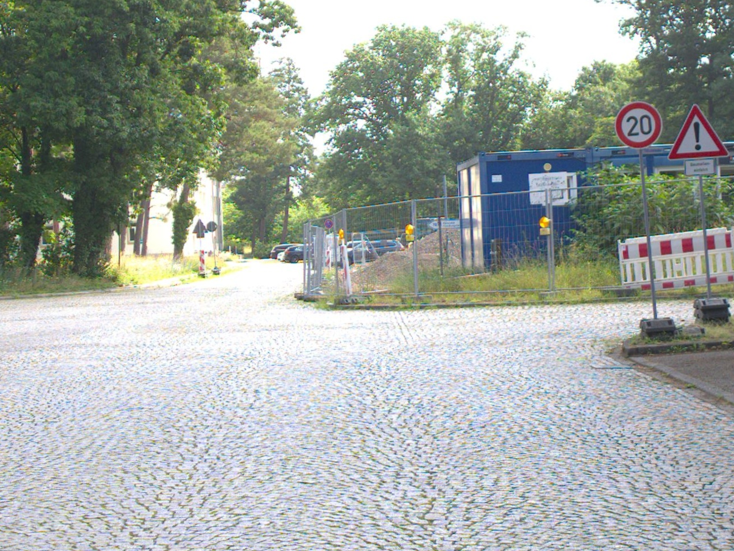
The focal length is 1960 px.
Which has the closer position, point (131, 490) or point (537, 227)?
point (131, 490)

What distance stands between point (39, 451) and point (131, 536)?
4.18 metres

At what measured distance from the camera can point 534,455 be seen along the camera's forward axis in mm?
13712

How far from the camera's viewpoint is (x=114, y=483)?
12139 mm

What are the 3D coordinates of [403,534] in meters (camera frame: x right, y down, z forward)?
(0.19, 1.30, 9.97)

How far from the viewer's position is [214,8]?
73127 millimetres

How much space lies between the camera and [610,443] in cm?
1447

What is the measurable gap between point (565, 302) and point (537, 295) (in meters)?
2.59

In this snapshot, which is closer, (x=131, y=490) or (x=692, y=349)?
(x=131, y=490)

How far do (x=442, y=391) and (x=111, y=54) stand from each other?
54.2 meters

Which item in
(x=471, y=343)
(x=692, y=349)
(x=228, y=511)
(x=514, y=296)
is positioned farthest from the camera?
(x=514, y=296)

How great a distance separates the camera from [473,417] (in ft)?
53.9

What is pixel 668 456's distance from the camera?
13.6 meters

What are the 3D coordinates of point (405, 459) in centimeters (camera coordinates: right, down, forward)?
(26, 125, 1340)

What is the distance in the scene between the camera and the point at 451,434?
14962 mm

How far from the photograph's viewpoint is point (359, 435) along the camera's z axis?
48.9ft

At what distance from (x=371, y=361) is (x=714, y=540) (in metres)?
13.8

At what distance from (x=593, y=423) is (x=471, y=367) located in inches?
273

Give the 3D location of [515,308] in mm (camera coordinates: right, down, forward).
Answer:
(2659, 586, 35072)

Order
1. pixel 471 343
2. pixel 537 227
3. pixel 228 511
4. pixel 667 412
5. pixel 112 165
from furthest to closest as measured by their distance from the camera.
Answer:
pixel 112 165, pixel 537 227, pixel 471 343, pixel 667 412, pixel 228 511

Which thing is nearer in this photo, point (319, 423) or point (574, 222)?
point (319, 423)

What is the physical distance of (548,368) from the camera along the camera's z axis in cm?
2271

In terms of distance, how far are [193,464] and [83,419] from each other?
351cm
